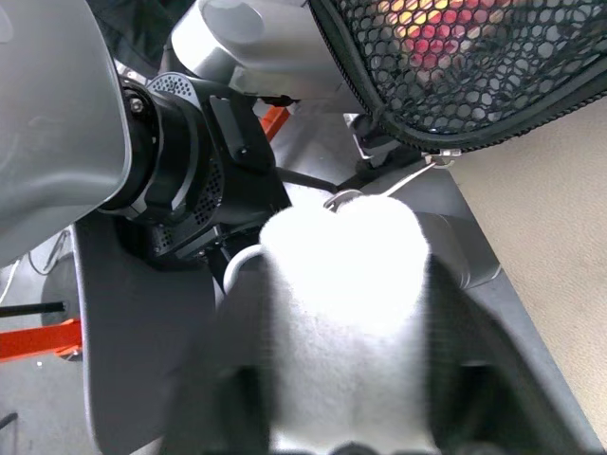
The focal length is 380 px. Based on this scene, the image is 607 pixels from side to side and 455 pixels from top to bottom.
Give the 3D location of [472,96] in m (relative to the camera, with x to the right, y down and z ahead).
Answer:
(0.054, -0.040, 0.114)

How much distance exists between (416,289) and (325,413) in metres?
0.030

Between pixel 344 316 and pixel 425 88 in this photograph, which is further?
pixel 425 88

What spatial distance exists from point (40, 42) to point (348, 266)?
115 mm

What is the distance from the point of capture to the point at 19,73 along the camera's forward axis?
107mm

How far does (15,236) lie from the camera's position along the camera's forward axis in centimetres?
12.0

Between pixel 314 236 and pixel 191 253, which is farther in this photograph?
pixel 191 253

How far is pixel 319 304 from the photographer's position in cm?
7.1

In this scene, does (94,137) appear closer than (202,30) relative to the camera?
Yes

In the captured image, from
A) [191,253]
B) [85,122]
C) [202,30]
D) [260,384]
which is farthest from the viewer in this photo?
[202,30]

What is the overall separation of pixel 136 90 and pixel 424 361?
144mm

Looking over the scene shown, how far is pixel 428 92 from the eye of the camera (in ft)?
0.395

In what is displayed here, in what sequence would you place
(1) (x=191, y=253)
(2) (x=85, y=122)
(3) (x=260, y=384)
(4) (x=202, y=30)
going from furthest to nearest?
(4) (x=202, y=30), (1) (x=191, y=253), (2) (x=85, y=122), (3) (x=260, y=384)

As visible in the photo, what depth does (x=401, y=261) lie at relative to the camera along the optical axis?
0.072 metres

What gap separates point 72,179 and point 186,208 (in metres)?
0.051

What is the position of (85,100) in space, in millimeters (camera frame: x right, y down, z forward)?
(-69, -41, 119)

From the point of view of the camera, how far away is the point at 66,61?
11.6 cm

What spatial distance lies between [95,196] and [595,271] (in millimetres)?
170

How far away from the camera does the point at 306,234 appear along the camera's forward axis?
0.079 meters

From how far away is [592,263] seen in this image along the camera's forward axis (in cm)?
12.4

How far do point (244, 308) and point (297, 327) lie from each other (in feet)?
0.035

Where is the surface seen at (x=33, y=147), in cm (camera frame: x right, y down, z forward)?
(-7.9, -2.4, 11.0)

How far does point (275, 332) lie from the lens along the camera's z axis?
6.9cm
